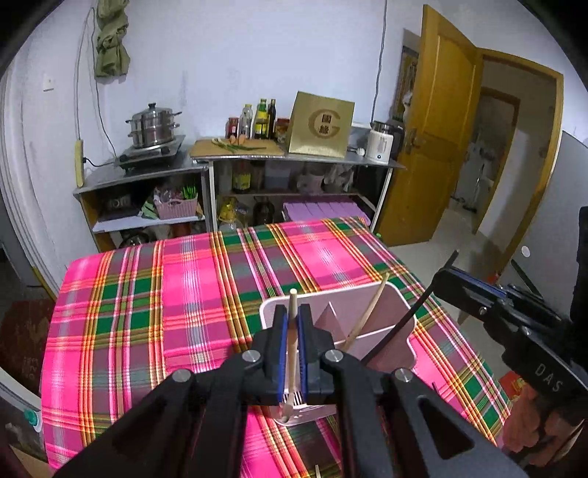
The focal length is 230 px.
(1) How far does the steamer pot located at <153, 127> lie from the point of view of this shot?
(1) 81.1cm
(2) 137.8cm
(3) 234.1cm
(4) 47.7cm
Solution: 1
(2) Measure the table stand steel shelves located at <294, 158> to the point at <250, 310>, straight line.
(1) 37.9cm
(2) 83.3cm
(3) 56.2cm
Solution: 2
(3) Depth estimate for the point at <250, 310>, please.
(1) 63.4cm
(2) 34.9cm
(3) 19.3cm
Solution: 2
